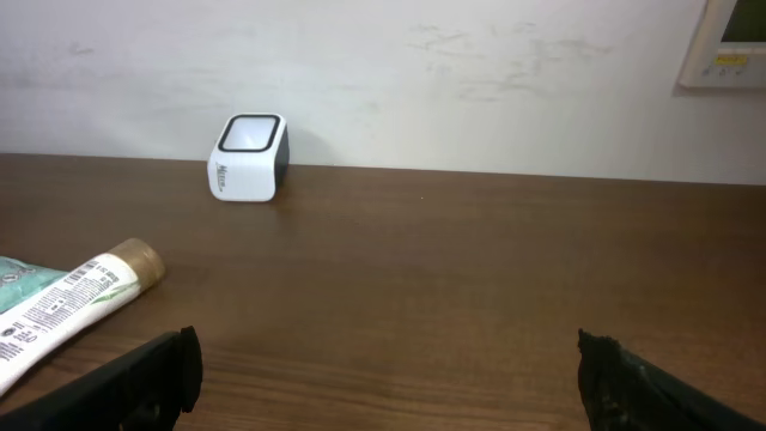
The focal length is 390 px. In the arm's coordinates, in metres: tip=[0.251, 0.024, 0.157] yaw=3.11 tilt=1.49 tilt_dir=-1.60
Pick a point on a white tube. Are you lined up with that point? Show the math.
White tube: at (121, 273)
Going straight down, the gripper lands: below the image
Offset right in the image ≈ -0.226 m
Offset up in the image ≈ 0.196 m
Image right, in the arm's axes = (cos(yaw), sin(yaw)) = (cos(3.11), sin(3.11)) = (-1.000, 0.032)
Image up, in the arm's axes = (-sin(yaw), cos(yaw)) = (-0.032, -1.000)
Move = offset right × image right + offset up × image up = -0.226 × (-1.000, 0.032) + 0.196 × (-0.032, -1.000) = (0.220, -0.203) m
Target = tip + move = (0.251, 0.024) + (0.220, -0.203) = (0.471, -0.179) m
Distance to move = √(0.220² + (-0.203)²) = 0.299 m
Lined up (within 0.02 m)? 0.299 ≥ 0.02, so no
